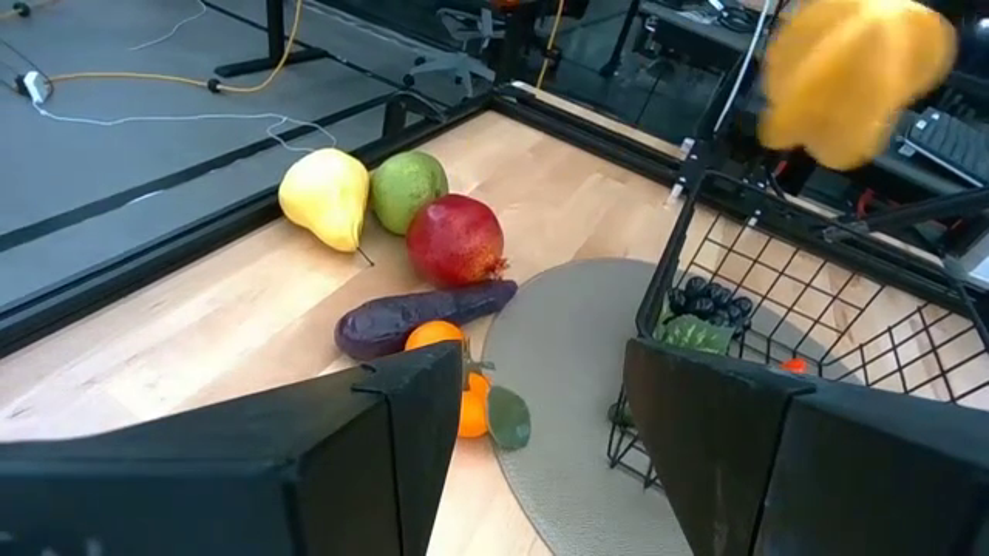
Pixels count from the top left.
<question>If the gripper moved a little to the right in this view, would it get closer to the purple eggplant?</question>
<answer>No.</answer>
<question>If the picture were mirrored top-to-bottom, would the purple eggplant then sit nearer the bottom edge than the yellow fruit seen at (325, 187)?</question>
<answer>No.</answer>
